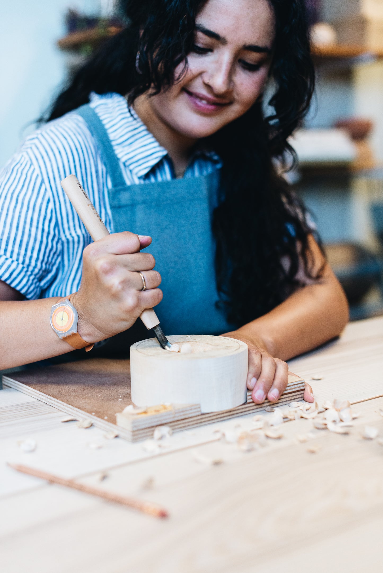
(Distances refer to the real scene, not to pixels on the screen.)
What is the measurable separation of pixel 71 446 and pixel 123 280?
22 centimetres

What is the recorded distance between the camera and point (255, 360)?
74 cm

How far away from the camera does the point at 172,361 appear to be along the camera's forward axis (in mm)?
624

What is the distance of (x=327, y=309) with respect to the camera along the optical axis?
110 centimetres

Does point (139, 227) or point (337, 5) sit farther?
point (337, 5)

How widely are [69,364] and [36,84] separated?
2055 mm

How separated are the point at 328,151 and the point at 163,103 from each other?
1880 mm

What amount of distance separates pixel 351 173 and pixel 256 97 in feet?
6.60

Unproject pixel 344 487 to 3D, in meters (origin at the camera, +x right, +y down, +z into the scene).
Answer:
(0.14, 0.19, 0.50)

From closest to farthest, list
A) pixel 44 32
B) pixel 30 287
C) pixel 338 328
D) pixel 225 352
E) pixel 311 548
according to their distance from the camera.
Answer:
pixel 311 548 < pixel 225 352 < pixel 30 287 < pixel 338 328 < pixel 44 32

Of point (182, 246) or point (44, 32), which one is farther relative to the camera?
point (44, 32)

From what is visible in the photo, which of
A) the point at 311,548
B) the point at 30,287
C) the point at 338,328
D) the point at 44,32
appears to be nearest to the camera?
the point at 311,548

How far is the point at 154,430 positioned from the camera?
0.61m

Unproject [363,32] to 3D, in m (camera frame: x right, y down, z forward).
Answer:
(0.88, -1.30, 2.73)

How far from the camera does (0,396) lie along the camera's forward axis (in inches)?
30.8

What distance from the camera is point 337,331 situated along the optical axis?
3.59ft

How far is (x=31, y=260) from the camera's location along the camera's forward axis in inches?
35.6

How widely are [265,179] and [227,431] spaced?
759 mm

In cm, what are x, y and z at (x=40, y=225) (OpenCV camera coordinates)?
(-26, -10, 91)

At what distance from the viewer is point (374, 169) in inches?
117

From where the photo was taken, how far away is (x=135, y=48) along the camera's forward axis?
111cm

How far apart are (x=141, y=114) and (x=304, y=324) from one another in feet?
1.85

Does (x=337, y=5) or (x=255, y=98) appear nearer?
(x=255, y=98)
